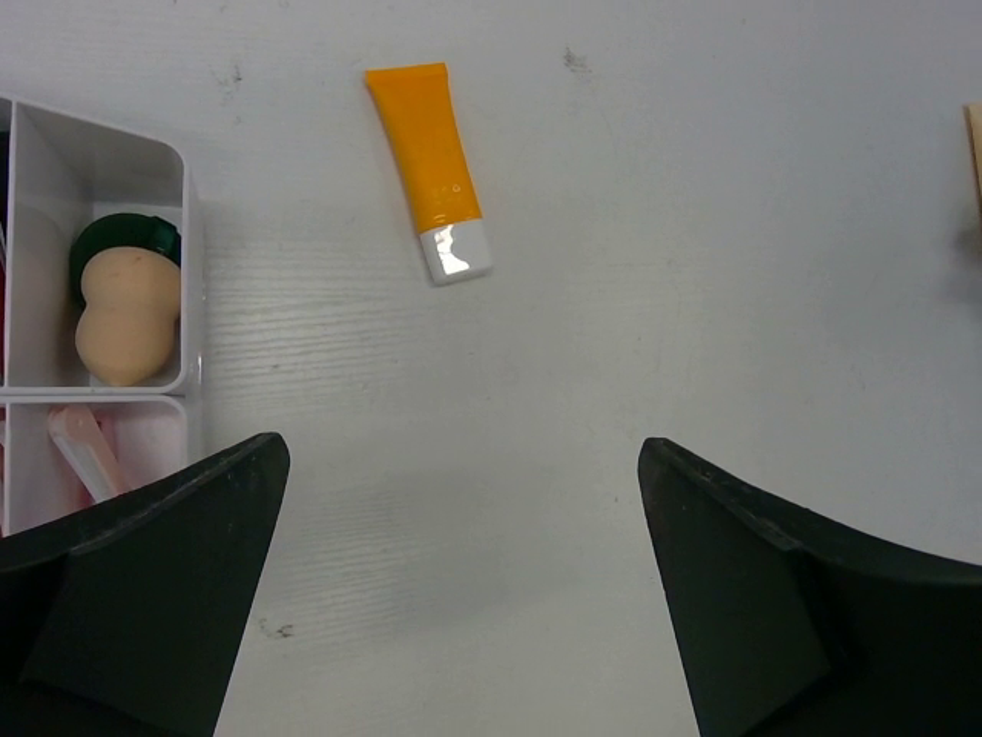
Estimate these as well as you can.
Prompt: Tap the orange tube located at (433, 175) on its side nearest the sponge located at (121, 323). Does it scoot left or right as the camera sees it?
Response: Right

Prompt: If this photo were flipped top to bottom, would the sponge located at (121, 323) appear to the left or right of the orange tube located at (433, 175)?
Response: Left

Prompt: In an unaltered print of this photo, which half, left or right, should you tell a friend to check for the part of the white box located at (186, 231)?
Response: Left

